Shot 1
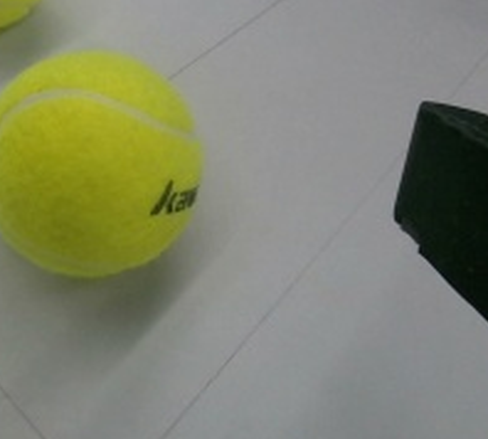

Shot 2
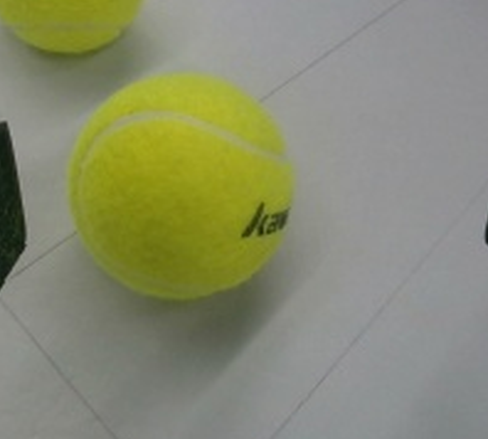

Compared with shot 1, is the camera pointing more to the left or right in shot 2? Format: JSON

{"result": "left"}

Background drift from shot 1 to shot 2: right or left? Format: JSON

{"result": "right"}

